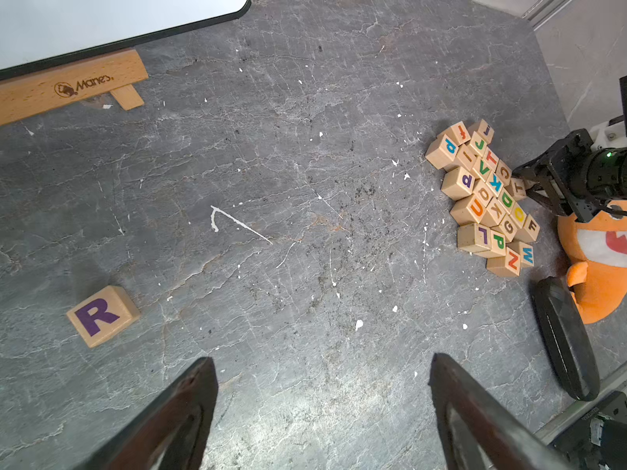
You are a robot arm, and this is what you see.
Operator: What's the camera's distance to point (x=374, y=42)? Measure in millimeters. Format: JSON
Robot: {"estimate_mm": 388}
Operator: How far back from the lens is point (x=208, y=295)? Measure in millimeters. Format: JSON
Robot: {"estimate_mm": 249}
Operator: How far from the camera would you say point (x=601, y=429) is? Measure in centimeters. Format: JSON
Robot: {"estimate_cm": 37.7}
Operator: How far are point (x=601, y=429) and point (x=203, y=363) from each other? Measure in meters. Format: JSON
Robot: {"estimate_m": 0.581}
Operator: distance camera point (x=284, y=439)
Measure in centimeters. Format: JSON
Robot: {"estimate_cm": 24.9}
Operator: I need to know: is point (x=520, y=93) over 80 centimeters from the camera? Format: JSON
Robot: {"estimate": false}
